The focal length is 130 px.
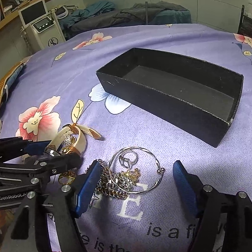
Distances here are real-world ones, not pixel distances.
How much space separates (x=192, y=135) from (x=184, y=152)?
0.022 m

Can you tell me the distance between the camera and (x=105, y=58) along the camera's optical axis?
0.953 ft

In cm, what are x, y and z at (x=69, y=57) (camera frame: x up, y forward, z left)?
(22.0, 35.2, 18.5)

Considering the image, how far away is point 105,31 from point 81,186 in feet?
1.878

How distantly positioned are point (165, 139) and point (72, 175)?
4.51 inches

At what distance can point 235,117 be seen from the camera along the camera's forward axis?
0.122 metres

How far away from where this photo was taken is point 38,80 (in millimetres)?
345

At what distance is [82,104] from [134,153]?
13.6 cm

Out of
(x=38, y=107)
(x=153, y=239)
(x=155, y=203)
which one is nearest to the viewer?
(x=153, y=239)

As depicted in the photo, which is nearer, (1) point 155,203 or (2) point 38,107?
(1) point 155,203

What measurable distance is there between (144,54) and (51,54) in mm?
502

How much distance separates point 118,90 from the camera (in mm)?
185

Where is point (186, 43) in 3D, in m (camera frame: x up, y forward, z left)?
(0.213, 0.257, -0.150)

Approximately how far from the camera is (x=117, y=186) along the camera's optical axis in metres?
0.120

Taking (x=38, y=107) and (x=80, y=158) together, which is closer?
(x=80, y=158)

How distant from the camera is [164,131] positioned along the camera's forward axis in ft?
0.473

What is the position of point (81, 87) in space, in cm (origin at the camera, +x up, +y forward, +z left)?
(8.1, 25.6, 9.4)

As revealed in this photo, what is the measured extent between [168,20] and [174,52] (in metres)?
0.734

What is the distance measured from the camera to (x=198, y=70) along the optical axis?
15.5cm

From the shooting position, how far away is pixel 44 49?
603 mm

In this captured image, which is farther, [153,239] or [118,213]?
[118,213]

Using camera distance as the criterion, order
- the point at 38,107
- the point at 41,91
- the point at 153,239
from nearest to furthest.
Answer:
the point at 153,239 → the point at 38,107 → the point at 41,91

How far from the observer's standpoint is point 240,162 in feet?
0.296
